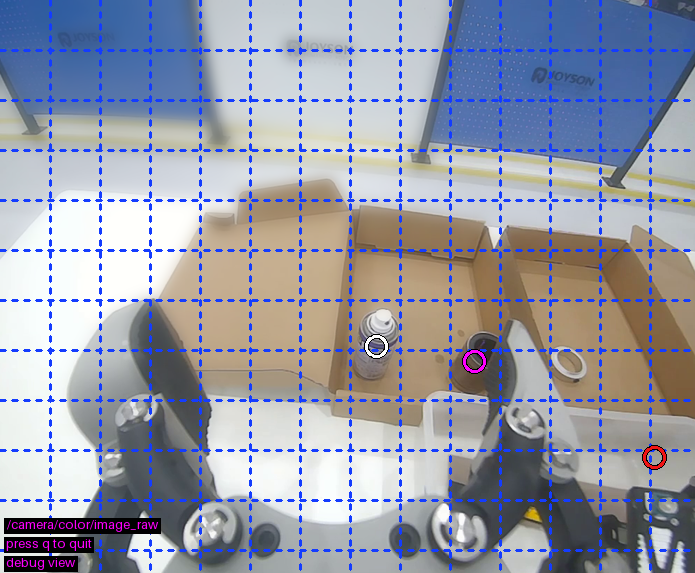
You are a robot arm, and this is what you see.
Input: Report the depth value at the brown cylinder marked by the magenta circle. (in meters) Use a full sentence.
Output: From the viewpoint of this photo, the brown cylinder marked by the magenta circle is 0.376 m away.
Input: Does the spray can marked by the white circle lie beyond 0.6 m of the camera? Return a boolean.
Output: False
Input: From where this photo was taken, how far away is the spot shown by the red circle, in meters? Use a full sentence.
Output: In this image, the depth of the spot shown by the red circle is roughly 0.386 m.
